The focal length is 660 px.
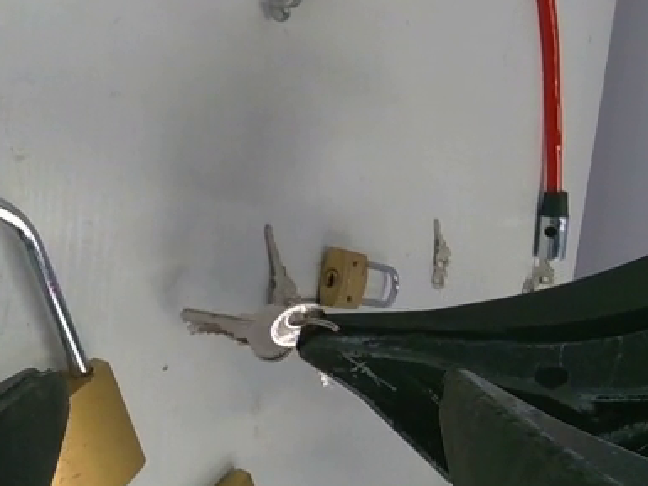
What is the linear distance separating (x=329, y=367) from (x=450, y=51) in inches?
10.50

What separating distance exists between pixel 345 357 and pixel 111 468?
0.289ft

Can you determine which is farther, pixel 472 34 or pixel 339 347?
pixel 472 34

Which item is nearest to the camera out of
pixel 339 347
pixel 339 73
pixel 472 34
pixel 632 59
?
pixel 339 347

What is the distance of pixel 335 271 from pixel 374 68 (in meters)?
0.109

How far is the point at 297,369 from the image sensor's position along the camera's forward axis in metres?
0.328

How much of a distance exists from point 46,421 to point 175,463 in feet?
0.465

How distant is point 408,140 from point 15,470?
31.9 centimetres

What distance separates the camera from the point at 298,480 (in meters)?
0.342

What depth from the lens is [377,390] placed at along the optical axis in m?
0.230

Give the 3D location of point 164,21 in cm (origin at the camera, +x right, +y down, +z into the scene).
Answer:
(-5.6, -7.8, 23.4)

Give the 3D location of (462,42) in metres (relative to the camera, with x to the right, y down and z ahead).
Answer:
(0.086, -0.125, 0.441)

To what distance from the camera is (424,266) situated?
1.432ft

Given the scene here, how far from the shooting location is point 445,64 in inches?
16.69

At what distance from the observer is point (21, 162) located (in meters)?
0.192

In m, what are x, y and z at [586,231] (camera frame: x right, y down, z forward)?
(0.294, -0.011, 0.783)

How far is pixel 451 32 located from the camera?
427 mm

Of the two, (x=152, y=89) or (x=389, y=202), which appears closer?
(x=152, y=89)

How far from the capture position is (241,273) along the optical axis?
0.284m

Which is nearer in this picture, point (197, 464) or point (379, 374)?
point (379, 374)

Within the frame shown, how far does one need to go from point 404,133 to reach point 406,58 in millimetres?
41

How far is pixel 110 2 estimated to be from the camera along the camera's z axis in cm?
21.4

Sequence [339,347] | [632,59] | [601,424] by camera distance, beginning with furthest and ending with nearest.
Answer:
[632,59] > [339,347] > [601,424]
